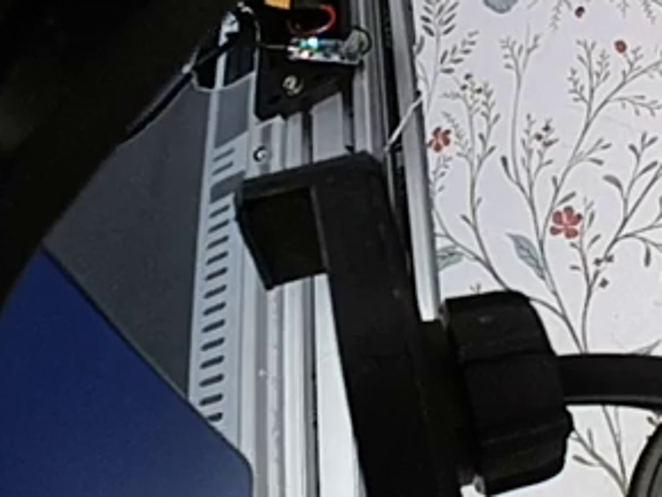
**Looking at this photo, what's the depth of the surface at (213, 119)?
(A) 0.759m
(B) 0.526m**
B

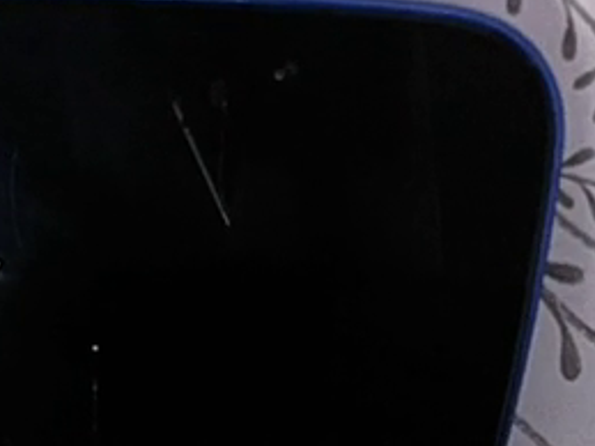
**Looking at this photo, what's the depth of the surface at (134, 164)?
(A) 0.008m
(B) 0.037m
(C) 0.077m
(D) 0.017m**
C

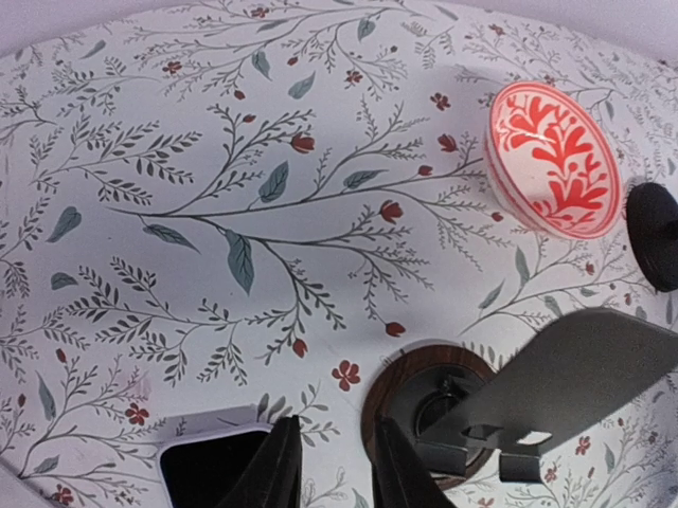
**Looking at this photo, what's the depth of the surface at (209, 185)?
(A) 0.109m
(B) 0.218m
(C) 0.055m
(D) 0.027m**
B

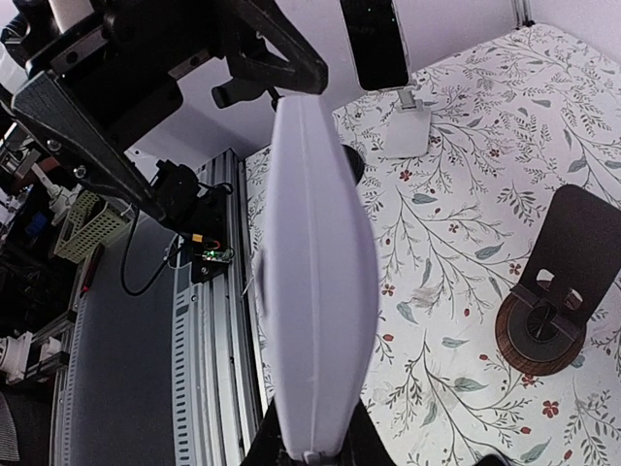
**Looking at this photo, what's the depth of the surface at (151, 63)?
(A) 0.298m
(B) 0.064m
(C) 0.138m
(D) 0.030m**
C

